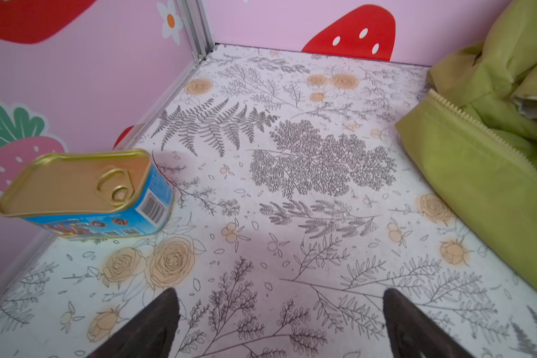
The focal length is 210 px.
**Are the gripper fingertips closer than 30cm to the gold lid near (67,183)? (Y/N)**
Y

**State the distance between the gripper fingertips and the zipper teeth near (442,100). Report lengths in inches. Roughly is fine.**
About 8in

